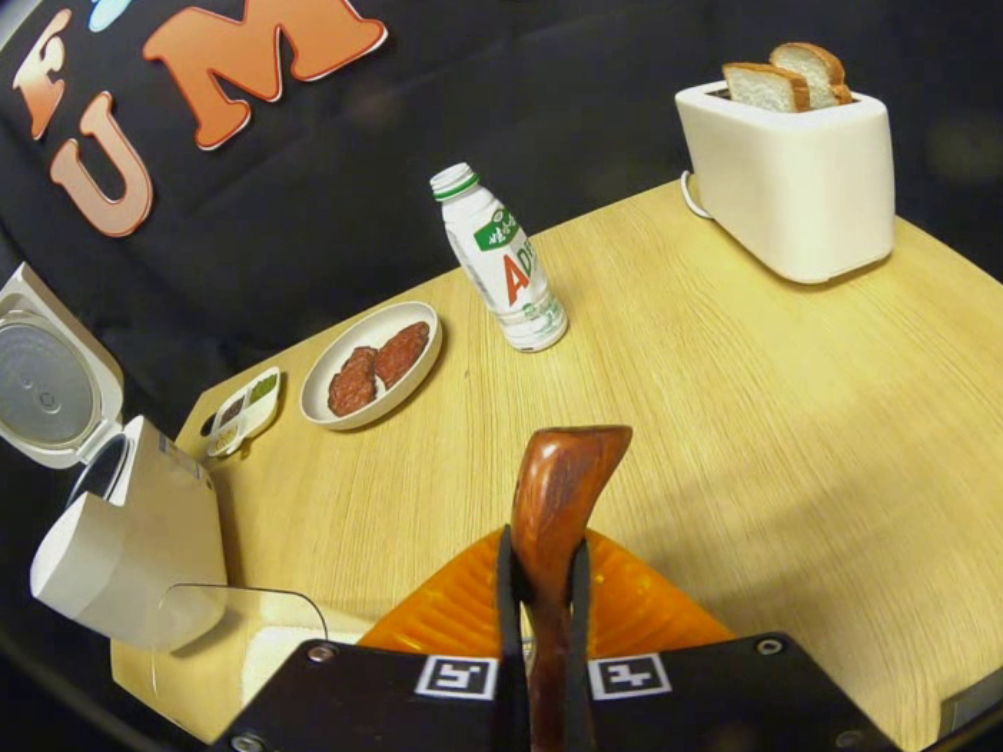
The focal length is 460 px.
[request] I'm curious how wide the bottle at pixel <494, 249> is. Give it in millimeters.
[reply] About 60mm.
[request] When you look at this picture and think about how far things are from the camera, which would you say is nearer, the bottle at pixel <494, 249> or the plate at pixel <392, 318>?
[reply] That's the bottle.
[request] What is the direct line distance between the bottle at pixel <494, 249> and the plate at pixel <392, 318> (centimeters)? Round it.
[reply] roughly 28cm
